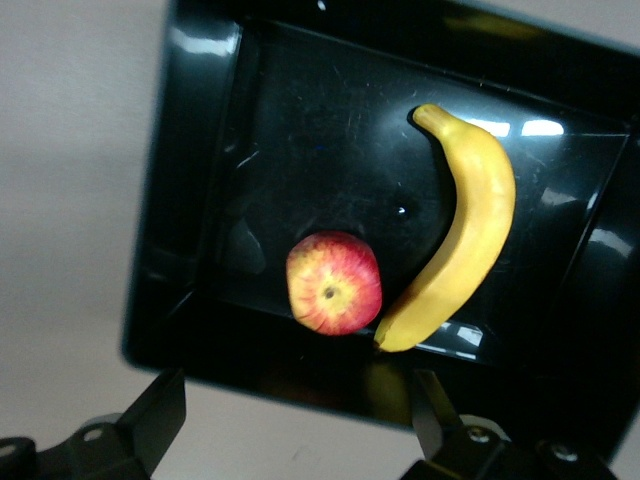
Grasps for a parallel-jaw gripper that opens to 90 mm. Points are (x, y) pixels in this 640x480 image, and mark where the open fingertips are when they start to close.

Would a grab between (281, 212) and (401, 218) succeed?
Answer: No

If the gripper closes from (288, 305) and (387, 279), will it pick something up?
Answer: Yes

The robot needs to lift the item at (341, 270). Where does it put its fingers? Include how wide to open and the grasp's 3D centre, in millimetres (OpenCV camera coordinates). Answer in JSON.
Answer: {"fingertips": [[276, 279], [392, 276]], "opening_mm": 85, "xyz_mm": [8, 25, 285]}

